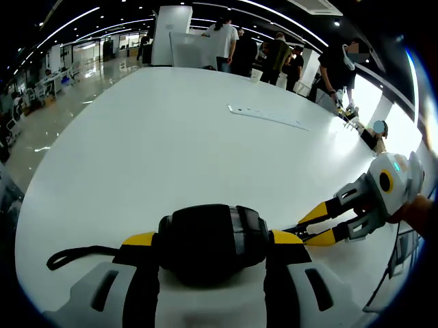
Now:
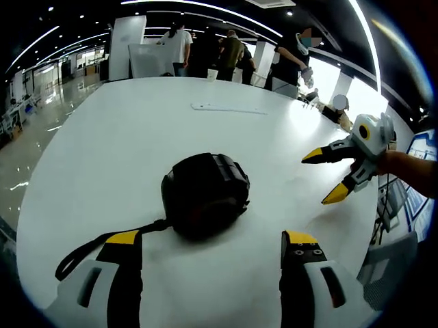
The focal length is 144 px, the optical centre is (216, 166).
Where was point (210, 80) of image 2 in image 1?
[253, 80]
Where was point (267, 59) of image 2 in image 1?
[312, 68]
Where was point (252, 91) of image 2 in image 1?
[294, 100]
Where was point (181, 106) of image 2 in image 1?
[216, 106]
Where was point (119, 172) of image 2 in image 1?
[130, 176]
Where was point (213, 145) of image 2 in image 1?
[243, 161]
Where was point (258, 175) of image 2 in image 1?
[285, 209]
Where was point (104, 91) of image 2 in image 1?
[140, 76]
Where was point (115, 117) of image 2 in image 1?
[142, 108]
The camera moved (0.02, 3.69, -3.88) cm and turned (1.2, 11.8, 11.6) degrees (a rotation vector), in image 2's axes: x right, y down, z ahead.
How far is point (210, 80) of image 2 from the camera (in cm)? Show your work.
Same point in image 1: (253, 80)
Lens distortion: too large to triangulate
Depth by eye ≈ 80.1 cm
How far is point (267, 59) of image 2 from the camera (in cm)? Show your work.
Same point in image 1: (312, 68)
Lens distortion: too large to triangulate
Depth by eye ≈ 406.1 cm
